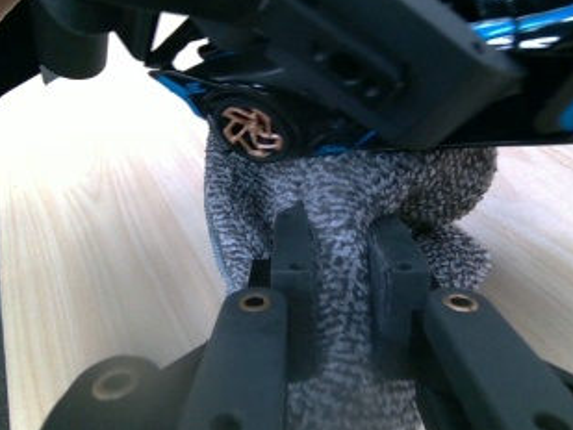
Operator: Would you say the surface at (340, 306) sits under 0.06 metres away from the camera? Answer in JSON.
Robot: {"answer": false}
Operator: Less than 0.05 metres between the lens and the grey speckled cloth @ (353, 191)? Answer in JSON.
Robot: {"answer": false}
Operator: Is the camera closer to the surface at (288, 175) than to the surface at (63, 141)? Answer in JSON.
Robot: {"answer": true}
Operator: I'd like the distance from the camera to the surface at (277, 130). Give it in meters. Answer in JSON.
Robot: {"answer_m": 0.098}
Operator: the depth at the surface at (229, 327)? Give it in meters. Answer in JSON.
Robot: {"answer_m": 0.063}
